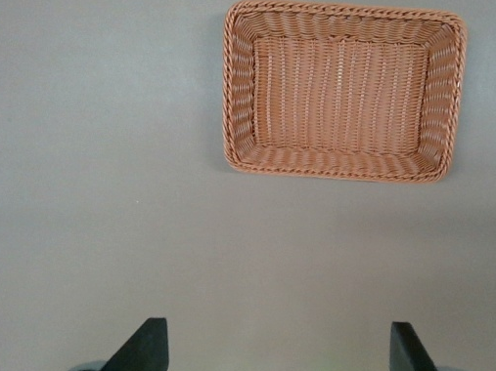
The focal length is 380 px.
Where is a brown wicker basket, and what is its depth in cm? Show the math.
Position in the image: (344, 92)
Edge pixels: (224, 83), (459, 99)
Apparent size = sqrt((459 - 224)**2 + (99 - 83)**2) = 236 px
Physical size ~ 34.2 cm
Distance = focal length * physical size / apparent size = 380 * 34.2 / 236 = 55.1 cm
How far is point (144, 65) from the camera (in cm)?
60.6
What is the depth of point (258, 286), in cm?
69.1
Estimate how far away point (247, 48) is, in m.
0.579
